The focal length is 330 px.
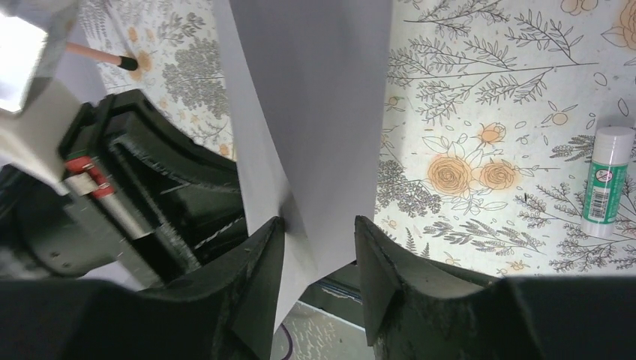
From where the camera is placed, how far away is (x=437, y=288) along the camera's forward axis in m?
0.069

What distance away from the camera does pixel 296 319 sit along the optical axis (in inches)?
23.08

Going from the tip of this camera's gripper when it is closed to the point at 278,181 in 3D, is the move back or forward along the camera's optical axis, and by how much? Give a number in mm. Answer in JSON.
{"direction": "forward", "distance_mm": 20}

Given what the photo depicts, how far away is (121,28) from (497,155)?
546 mm

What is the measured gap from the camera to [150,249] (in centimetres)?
16.4

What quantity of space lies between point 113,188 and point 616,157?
0.983ft

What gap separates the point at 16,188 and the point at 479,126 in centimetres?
30.7

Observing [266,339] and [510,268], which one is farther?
[510,268]

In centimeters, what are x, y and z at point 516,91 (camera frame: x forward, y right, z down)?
(24.8, 15.1, -7.1)

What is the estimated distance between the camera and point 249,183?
0.566 ft

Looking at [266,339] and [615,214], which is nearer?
[266,339]

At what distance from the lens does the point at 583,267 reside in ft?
0.915

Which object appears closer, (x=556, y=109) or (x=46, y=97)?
(x=46, y=97)

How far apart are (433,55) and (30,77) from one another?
10.25 inches

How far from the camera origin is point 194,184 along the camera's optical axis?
16.0cm

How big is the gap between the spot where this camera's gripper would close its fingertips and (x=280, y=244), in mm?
20

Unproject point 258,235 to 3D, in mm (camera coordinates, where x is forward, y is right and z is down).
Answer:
(117, -23, 19)

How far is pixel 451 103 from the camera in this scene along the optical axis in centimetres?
27.9

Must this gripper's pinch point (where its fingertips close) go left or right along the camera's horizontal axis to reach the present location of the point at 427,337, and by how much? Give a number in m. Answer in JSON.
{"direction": "right", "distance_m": 0.019}

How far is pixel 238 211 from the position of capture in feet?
0.628

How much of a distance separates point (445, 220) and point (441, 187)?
0.125ft

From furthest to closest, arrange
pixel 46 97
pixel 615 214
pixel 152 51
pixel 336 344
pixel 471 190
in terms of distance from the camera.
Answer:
pixel 336 344, pixel 152 51, pixel 471 190, pixel 615 214, pixel 46 97

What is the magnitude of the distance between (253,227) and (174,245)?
0.142 ft

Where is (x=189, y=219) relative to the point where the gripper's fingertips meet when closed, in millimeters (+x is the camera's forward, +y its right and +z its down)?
(31, -73, 2)

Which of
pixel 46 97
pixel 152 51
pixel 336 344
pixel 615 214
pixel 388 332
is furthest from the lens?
pixel 336 344

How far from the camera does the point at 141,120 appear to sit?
15.8 centimetres

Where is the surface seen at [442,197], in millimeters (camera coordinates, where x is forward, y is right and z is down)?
(323, 121, 14)
